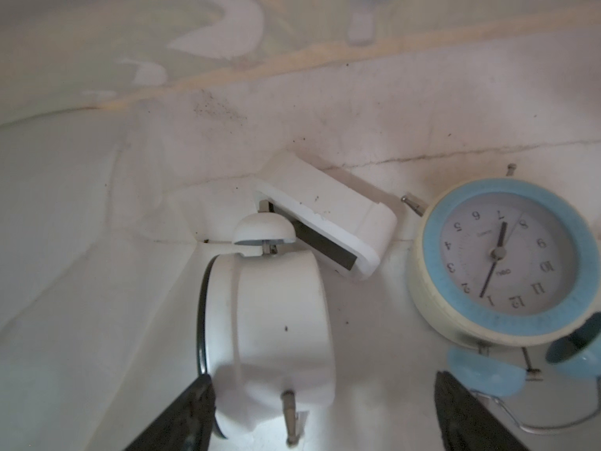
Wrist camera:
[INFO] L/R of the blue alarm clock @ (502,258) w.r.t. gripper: Right
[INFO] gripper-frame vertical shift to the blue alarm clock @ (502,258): Up 21 mm
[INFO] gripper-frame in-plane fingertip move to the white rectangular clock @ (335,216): Right 7 mm, up 32 mm
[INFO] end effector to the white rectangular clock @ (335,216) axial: 72 mm
